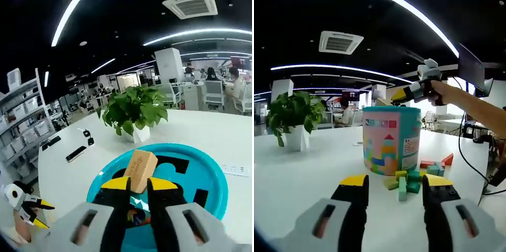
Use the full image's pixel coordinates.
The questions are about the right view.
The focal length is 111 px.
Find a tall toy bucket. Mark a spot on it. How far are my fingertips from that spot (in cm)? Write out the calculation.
Where the fingertips would meet: at (390, 170), depth ≈ 12.4 cm
Tall toy bucket: at (391, 139), depth ≈ 29.5 cm
Ahead = object depth - fingertip depth = 29.5 - 12.4 = 17.1 cm
Right of the fingertips ≈ -0.1 cm
Down from the fingertips ≈ -2.0 cm
Straight-line distance = √(ahead² + right² + down²) = √(17.1² + (-0.1)² + (-2.0)²) = 17.2 cm
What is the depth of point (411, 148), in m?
0.317
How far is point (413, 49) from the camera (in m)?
2.824
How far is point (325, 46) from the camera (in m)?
1.693
